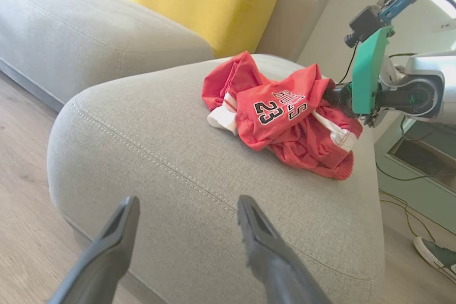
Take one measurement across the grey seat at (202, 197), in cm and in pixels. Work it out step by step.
Actual size ≈ 51.1 cm
Edge pixels: (53, 125), (382, 284)
Size in pixels = √((382 - 53)² + (284 - 125)²) = 365 px
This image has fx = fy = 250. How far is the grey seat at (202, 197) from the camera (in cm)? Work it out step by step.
Depth = focal length · actual size / size in pixels = 250 · 51.1 / 365 = 35.0 cm
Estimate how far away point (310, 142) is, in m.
0.320
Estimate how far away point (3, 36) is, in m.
0.763
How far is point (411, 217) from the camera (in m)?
1.093
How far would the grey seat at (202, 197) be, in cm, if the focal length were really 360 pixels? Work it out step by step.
Depth = focal length · actual size / size in pixels = 360 · 51.1 / 365 = 50.4 cm
